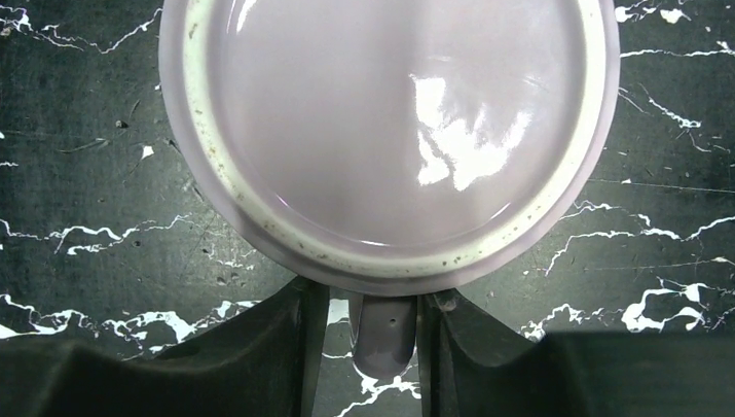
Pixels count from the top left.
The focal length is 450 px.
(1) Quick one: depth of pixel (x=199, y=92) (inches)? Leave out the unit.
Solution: 3.6
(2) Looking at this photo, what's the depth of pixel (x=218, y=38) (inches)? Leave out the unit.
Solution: 3.6
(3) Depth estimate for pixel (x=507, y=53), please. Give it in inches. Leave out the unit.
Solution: 3.7
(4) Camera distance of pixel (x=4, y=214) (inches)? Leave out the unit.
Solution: 7.1
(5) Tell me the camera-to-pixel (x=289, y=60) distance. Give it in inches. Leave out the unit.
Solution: 3.7
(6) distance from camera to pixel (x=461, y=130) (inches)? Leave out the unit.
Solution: 3.9
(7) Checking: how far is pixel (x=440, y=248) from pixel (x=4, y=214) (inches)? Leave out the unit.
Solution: 7.0
